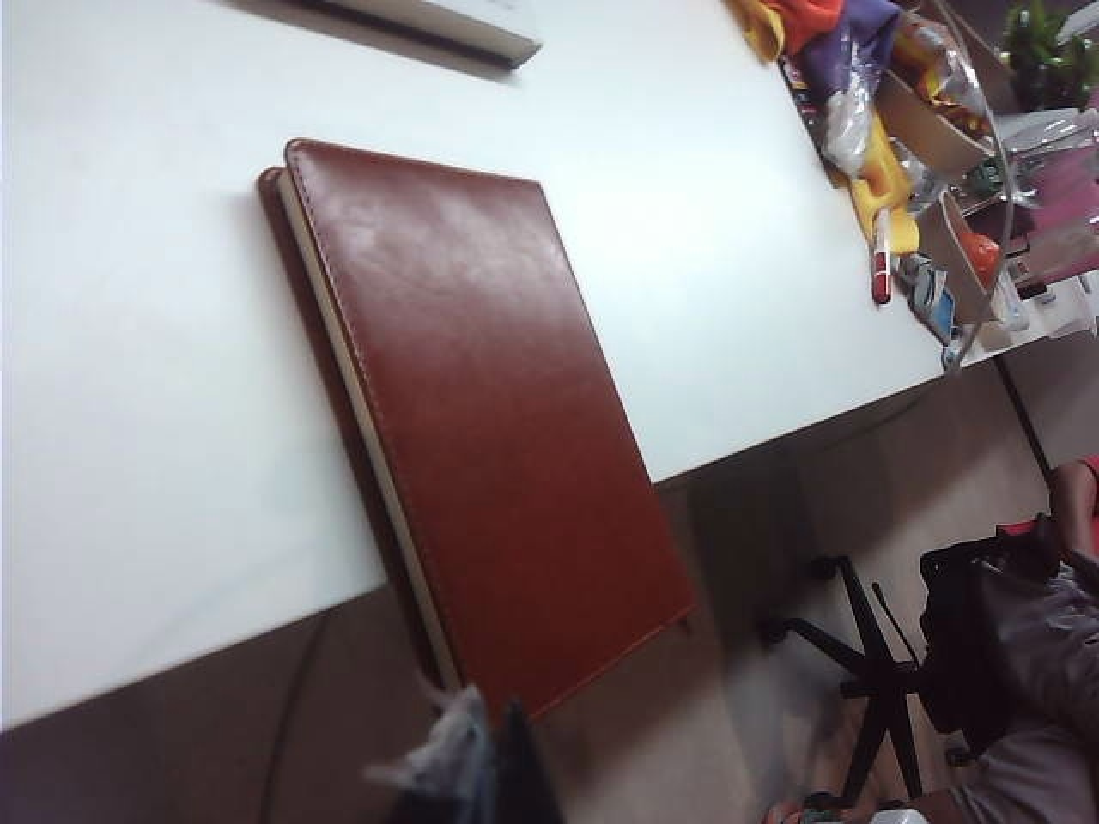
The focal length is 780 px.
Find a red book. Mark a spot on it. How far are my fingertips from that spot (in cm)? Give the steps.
Where the fingertips would meet: at (487, 726), depth ≈ 9.5 cm
Red book: at (498, 430), depth ≈ 29.8 cm
Forward = object depth − fingertip depth = 29.8 − 9.5 = 20.3 cm
Right of the fingertips ≈ -1.6 cm
Down from the fingertips ≈ -3.2 cm
Straight-line distance = √(forward² + right² + down²) = √(20.3² + (-1.6)² + (-3.2)²) = 20.6 cm
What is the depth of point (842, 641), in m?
2.058
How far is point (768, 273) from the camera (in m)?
0.621
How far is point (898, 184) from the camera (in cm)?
87.4
